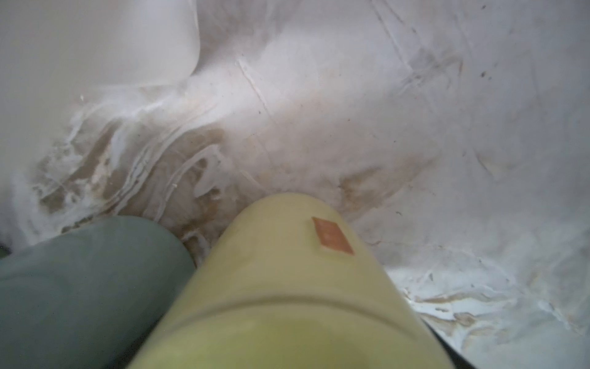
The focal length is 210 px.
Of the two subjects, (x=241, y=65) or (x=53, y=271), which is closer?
(x=53, y=271)

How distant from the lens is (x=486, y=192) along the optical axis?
0.121 metres

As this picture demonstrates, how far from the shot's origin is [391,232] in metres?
0.125

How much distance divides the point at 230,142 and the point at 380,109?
83 mm

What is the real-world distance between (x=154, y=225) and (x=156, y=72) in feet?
0.250

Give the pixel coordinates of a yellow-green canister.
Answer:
[280,287]

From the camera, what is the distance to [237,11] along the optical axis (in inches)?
4.01

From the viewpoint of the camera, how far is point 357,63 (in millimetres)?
108

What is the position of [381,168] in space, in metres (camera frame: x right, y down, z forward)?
(0.052, -0.008, 0.118)

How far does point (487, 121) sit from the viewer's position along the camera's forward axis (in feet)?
0.375

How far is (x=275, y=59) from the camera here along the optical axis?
107 millimetres

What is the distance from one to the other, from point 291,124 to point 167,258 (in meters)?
0.093

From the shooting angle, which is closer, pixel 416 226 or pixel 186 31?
pixel 186 31

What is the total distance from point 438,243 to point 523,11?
0.120m

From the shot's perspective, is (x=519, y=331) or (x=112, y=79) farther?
(x=519, y=331)

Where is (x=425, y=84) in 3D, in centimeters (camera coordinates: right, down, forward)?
(7.2, -5.0, 11.0)

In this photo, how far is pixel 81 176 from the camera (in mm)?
116

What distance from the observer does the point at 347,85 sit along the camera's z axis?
0.110 metres
